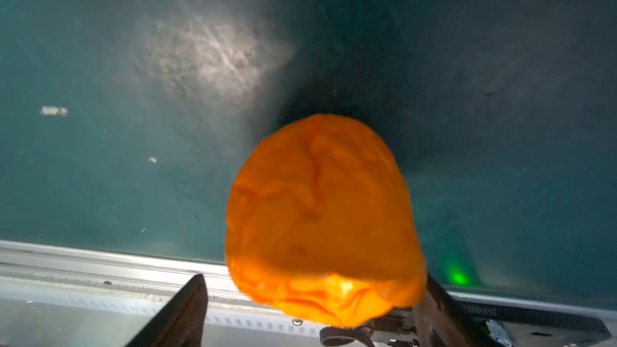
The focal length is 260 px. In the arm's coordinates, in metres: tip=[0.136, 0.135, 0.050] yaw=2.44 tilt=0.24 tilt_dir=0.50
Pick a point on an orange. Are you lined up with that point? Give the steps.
Orange: at (324, 256)
Where the gripper would land: (313, 193)
Gap right in the image ≈ 0.005 m
Gap up in the image ≈ 0.039 m, ignoring height (the point only appears below the landing spot because of the viewpoint)
Image right, in the arm's axes = (cos(yaw), sin(yaw)) = (cos(2.44), sin(2.44)) = (-0.764, 0.645)
Image up, in the arm's axes = (-sin(yaw), cos(yaw)) = (-0.645, -0.764)
Move = gap right * image right + gap up * image up = 0.005 * (-0.764, 0.645) + 0.039 * (-0.645, -0.764) = (-0.029, -0.027) m
Goal = tip + move = (0.136, 0.135) + (-0.029, -0.027) = (0.107, 0.108) m
Length of the move = sqrt((-0.029)^2 + (-0.027)^2) = 0.040 m
Lined up (within 0.02 m)? 0.040 >= 0.02, so no
